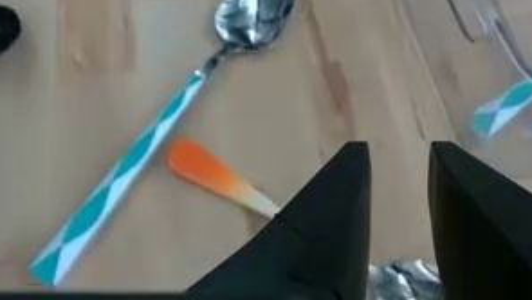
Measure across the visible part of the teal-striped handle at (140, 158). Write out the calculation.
True span ≈ 12.3 cm
Endpoints: (39, 281), (208, 76)
Span in the image = sqrt((208 - 39)^2 + (281 - 76)^2) = 266 px
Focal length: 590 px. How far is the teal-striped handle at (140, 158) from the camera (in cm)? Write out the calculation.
Distance = focal length * true span / span in the image = 590 * 12.3 / 266 = 27.3 cm
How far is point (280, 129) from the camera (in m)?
0.314
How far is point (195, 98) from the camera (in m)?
0.317
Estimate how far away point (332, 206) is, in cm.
7.8
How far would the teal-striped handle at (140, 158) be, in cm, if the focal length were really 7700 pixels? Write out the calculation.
Distance = focal length * true span / span in the image = 7700 * 12.3 / 266 = 356.1 cm
